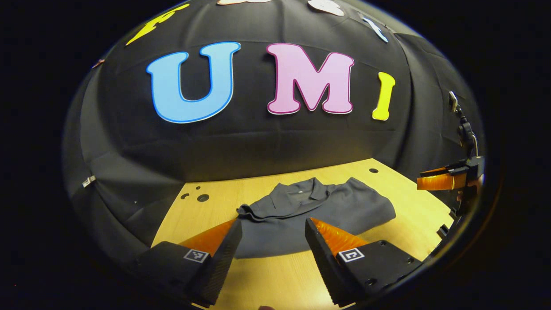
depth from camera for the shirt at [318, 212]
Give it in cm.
39.6

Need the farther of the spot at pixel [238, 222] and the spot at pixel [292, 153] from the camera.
spot at pixel [292, 153]

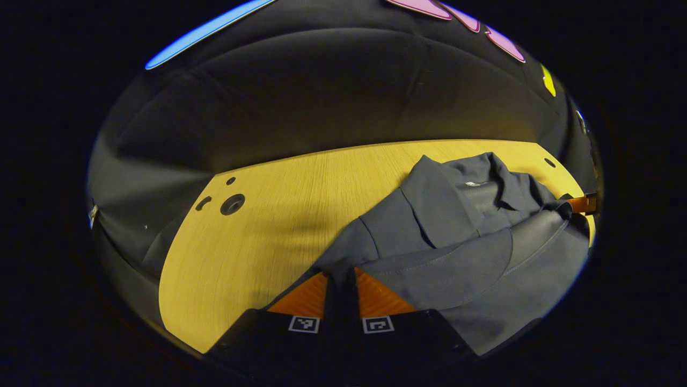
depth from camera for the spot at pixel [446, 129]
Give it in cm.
29.1

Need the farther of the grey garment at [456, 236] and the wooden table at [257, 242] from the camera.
wooden table

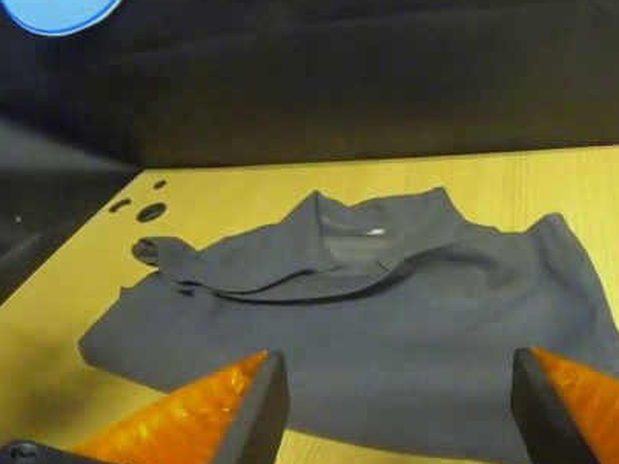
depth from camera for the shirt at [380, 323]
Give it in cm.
46.0

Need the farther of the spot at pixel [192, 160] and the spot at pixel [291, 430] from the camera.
spot at pixel [192, 160]

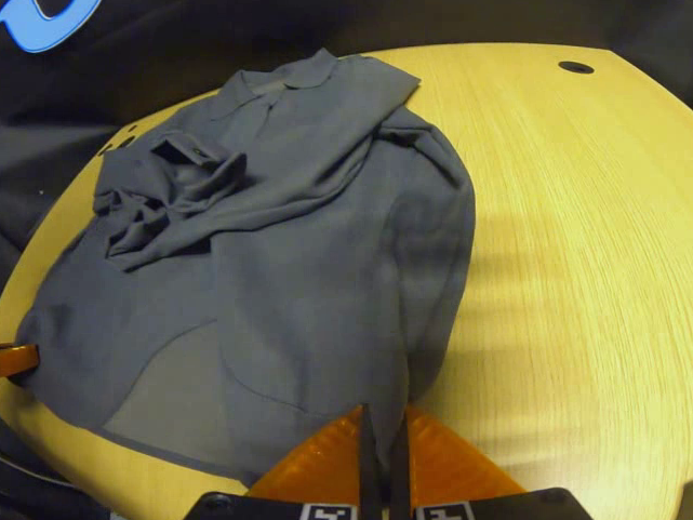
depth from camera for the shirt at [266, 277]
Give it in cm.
24.2

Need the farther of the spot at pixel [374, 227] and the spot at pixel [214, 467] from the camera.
spot at pixel [374, 227]

